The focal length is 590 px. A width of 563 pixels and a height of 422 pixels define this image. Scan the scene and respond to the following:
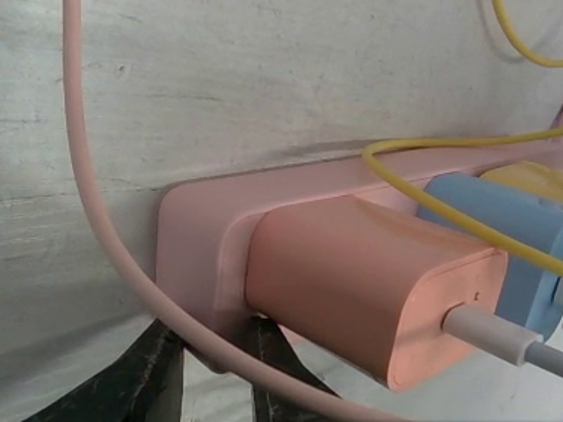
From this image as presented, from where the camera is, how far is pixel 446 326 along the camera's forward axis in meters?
0.125

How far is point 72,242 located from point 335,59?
0.312 ft

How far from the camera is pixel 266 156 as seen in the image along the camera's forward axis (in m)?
0.172

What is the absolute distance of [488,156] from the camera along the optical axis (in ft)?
0.752

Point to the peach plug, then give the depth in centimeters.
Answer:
(371, 296), 11.7 centimeters

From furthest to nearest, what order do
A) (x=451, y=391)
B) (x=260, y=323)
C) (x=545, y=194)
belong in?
(x=451, y=391) → (x=545, y=194) → (x=260, y=323)

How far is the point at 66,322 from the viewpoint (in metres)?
0.138

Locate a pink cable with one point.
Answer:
[93,198]

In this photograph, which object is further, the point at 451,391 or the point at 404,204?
the point at 451,391

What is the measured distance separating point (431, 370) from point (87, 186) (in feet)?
0.276

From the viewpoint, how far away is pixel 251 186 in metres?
0.154

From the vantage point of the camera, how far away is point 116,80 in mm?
130

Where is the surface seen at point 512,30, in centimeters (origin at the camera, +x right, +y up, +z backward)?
(9.1, 7.1, -24.7)

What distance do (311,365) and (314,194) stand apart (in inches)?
2.34

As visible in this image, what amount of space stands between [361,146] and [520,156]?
7.7 centimetres

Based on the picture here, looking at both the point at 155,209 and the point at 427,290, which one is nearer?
the point at 427,290

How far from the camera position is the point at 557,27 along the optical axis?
0.928 ft

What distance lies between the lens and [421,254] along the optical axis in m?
0.123

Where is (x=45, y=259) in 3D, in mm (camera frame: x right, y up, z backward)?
(-53, -11, -129)
